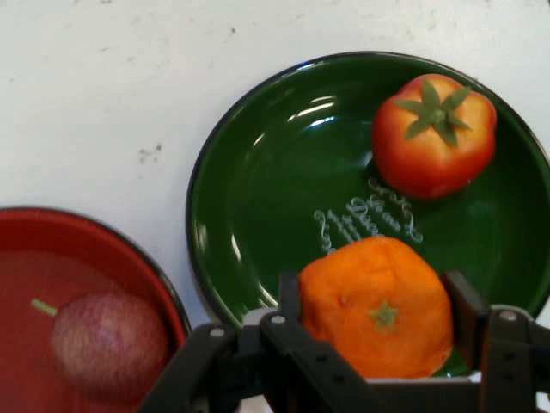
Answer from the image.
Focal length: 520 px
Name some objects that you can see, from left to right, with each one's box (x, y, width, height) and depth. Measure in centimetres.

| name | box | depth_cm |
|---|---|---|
| red bowl | [0, 207, 190, 206] | 34.6 |
| green plate | [186, 52, 364, 273] | 36.0 |
| red tomato | [372, 74, 125, 125] | 29.6 |

